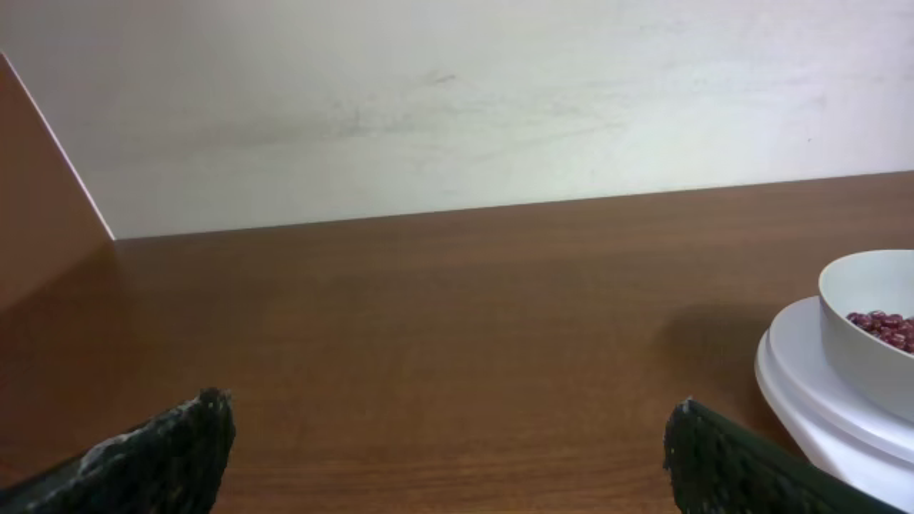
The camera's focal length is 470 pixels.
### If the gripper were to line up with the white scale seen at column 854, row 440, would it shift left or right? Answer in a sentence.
The white scale seen at column 854, row 440 lies to the gripper's right.

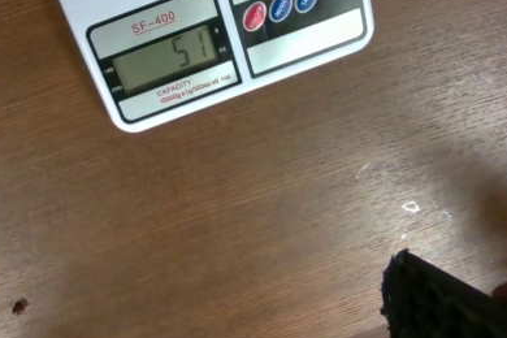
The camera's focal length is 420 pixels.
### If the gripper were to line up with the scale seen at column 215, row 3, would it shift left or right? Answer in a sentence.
The scale seen at column 215, row 3 lies to the gripper's right.

